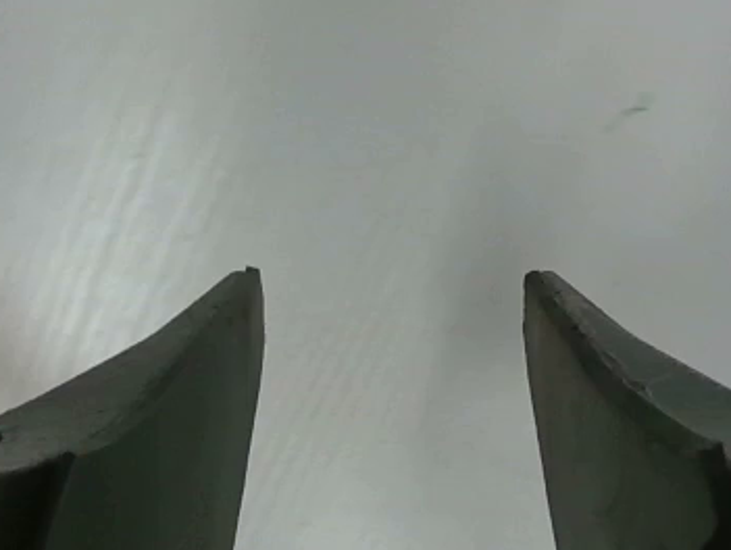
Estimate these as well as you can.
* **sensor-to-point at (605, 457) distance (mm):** 96
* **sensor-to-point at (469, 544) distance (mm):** 258
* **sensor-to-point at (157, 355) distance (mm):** 106
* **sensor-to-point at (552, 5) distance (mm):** 240
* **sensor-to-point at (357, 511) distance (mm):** 258
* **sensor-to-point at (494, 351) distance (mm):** 251
